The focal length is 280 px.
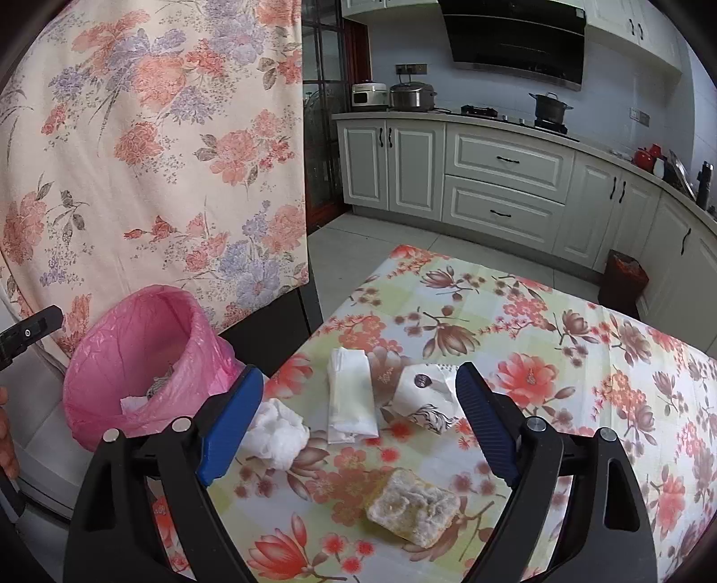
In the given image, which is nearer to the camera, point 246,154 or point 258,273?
point 246,154

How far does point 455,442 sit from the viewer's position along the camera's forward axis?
21.9cm

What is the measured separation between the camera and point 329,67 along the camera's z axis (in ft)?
5.198

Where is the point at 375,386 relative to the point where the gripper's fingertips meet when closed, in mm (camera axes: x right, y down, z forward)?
(15, 57, 147)

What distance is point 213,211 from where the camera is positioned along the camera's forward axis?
17.97 inches

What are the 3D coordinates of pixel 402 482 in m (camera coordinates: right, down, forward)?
(0.032, 0.140, 0.172)

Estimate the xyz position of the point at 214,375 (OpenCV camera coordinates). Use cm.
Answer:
(-16.3, 8.8, 26.9)

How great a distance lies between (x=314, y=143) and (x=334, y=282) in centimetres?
119.2

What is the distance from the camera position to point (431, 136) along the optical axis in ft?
4.524

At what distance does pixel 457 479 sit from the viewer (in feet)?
0.626

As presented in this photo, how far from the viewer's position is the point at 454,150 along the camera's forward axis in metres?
1.359

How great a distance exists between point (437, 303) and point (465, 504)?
25.5 centimetres

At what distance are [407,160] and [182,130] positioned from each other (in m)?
1.470

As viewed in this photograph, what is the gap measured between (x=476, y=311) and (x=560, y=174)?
4.405 feet

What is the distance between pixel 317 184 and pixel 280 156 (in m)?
1.588

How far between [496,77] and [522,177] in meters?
0.856

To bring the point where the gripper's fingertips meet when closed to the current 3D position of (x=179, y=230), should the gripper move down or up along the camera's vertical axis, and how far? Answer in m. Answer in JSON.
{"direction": "up", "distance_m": 0.152}

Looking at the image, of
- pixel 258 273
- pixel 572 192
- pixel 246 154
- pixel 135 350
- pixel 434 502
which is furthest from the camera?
pixel 572 192

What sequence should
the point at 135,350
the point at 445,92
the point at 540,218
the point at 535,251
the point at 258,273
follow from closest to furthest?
the point at 135,350 < the point at 258,273 < the point at 540,218 < the point at 535,251 < the point at 445,92

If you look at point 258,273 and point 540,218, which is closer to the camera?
point 258,273

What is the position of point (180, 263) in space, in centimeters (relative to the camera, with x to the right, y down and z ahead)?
(-32.9, -6.0, 42.7)

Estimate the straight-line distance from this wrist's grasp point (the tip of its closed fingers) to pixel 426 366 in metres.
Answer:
0.122

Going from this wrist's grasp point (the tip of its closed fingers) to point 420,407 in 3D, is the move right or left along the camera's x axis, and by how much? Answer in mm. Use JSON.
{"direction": "right", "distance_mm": 48}

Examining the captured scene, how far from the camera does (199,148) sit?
38.2 centimetres

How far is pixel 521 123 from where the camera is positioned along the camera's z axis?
1.107 metres

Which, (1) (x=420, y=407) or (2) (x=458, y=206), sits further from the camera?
(2) (x=458, y=206)

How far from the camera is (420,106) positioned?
142.4 cm
